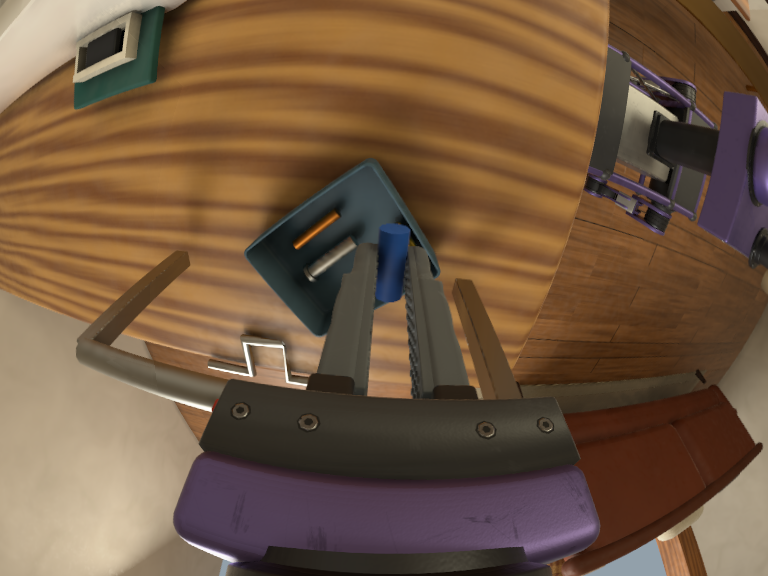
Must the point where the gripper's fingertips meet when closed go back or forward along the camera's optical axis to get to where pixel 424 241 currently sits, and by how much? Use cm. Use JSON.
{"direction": "forward", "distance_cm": 11.2}

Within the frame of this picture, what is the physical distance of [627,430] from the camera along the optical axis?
1311 mm

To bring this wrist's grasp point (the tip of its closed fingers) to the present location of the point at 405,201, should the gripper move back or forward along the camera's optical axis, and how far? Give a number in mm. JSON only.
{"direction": "forward", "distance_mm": 129}

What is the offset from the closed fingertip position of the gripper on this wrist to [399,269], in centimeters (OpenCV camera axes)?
(0.4, 0.7, -1.3)

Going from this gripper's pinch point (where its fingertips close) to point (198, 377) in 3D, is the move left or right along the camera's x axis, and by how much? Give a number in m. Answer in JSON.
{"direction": "left", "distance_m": 0.119}

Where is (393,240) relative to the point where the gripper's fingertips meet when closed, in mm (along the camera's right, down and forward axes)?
(1, -6, -22)

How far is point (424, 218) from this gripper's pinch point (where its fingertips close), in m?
0.154

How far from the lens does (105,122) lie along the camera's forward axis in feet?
0.747

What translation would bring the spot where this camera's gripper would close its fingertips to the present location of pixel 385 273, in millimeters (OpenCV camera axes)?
(-3, 9, -12)

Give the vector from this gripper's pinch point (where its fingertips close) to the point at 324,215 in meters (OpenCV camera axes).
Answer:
(-0.065, -0.057, 0.128)

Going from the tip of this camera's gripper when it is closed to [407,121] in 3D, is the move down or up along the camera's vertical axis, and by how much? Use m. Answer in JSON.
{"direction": "up", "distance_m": 0.143}

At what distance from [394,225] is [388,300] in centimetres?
4.1

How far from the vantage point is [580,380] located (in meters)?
1.698

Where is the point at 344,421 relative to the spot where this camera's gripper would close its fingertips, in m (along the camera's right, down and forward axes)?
(-0.012, 0.044, -0.111)

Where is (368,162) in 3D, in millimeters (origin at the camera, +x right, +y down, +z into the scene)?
(-13, -106, 236)

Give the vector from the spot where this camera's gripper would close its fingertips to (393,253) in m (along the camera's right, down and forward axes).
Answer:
(0.001, 0.000, -0.019)

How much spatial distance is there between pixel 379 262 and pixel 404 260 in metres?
0.013

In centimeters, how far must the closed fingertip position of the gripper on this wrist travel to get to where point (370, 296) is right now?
5.6

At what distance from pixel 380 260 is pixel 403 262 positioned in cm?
1.2

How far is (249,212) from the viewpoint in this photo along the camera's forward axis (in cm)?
30.3
